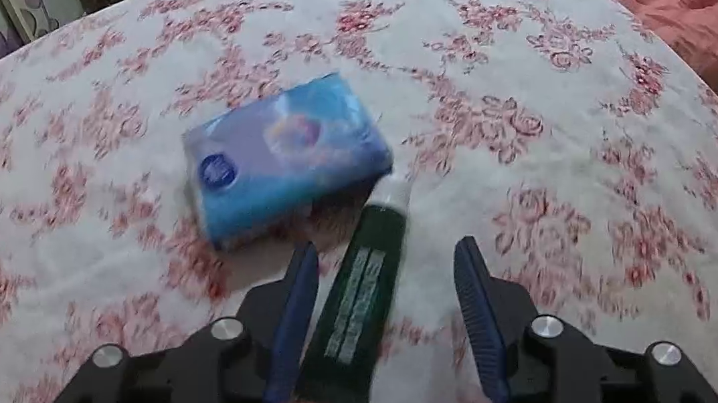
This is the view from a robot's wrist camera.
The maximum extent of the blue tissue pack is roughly 7 centimetres.
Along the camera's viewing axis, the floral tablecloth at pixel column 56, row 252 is 13 centimetres out.
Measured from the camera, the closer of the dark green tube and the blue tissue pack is the dark green tube.
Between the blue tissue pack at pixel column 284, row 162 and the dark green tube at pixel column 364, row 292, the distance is 5 centimetres.
